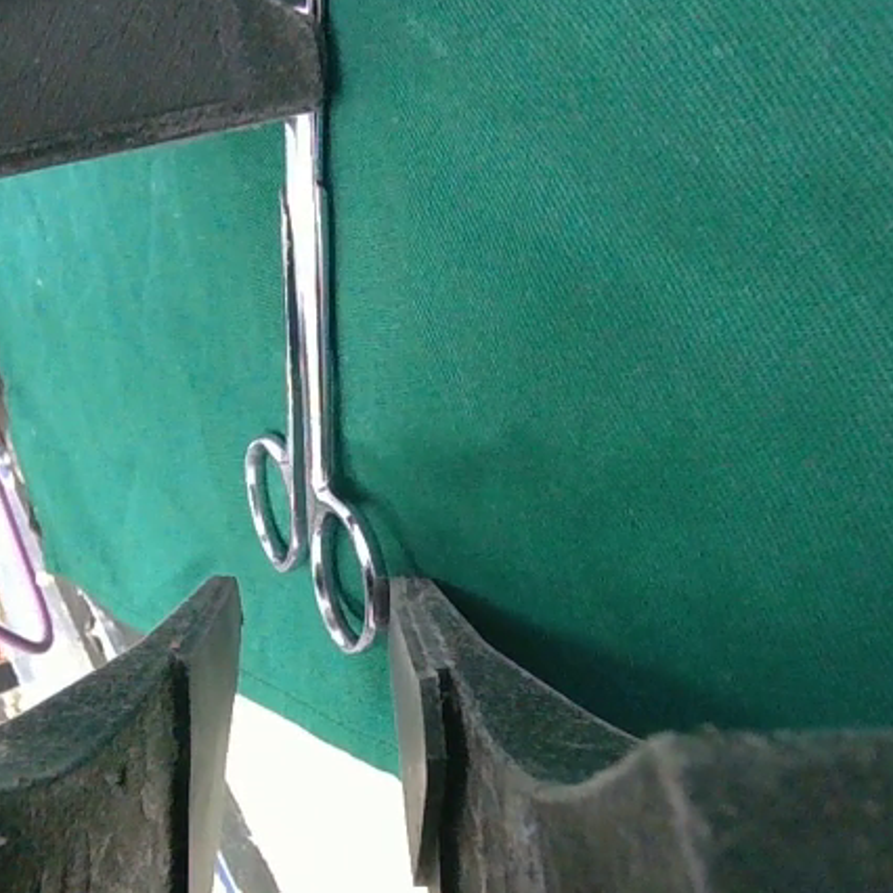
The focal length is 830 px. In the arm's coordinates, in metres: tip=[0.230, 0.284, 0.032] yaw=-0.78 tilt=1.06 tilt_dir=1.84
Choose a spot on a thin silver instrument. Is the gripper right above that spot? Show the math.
Thin silver instrument: pixel (302, 453)
Where the gripper would land: (357, 574)
Gap right in the picture ~ -0.020 m
Gap up in the picture ~ 0.018 m
Picture right, in the arm's axes = (cos(yaw), sin(yaw)) = (cos(-0.78), sin(-0.78)) = (0.711, -0.703)
Picture up, in the arm's axes = (-sin(yaw), cos(yaw)) = (0.703, 0.711)
Move = gap right * picture right + gap up * picture up = -0.020 * (0.711, -0.703) + 0.018 * (0.703, 0.711) = (-0.002, 0.027) m
New position = tip + move = (0.230, 0.284) + (-0.002, 0.027) = (0.228, 0.311) m
Length of the move = sqrt((-0.002)**2 + 0.027**2) = 0.027 m
Lined up (within 0.02 m)? 0.027 >= 0.02, so no
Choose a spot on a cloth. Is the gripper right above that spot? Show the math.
Cloth: pixel (676, 242)
Where the gripper would land: (357, 574)
Gap right in the picture ~ 0.054 m
Gap up in the picture ~ 0.066 m
Picture right, in the arm's axes = (cos(yaw), sin(yaw)) = (cos(-0.78), sin(-0.78)) = (0.711, -0.703)
Picture up, in the arm's axes = (-sin(yaw), cos(yaw)) = (0.703, 0.711)
Move = gap right * picture right + gap up * picture up = 0.054 * (0.711, -0.703) + 0.066 * (0.703, 0.711) = (0.085, 0.009) m
New position = tip + move = (0.230, 0.284) + (0.085, 0.009) = (0.315, 0.293) m
Length of the move = sqrt(0.085**2 + 0.009**2) = 0.085 m
Lined up (within 0.02 m)? 0.085 >= 0.02, so no
